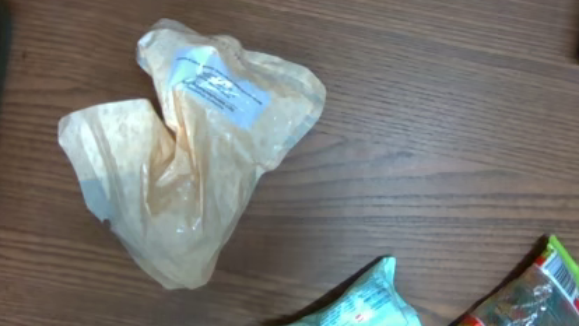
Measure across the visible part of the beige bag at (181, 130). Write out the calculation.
True size ≈ 16.1 cm
Edge pixels: (113, 231), (240, 45)
Apparent size = √((240 − 113)² + (231 − 45)²) = 225 px
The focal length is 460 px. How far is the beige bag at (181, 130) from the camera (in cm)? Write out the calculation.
Distance = focal length × true size / apparent size = 460 × 16.1 / 225 = 32.9 cm
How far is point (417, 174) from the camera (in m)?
0.376
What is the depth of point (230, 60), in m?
0.315
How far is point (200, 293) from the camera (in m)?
0.372
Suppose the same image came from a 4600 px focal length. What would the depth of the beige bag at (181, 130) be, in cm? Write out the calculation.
Distance = focal length × true size / apparent size = 4600 × 16.1 / 225 = 329.2 cm
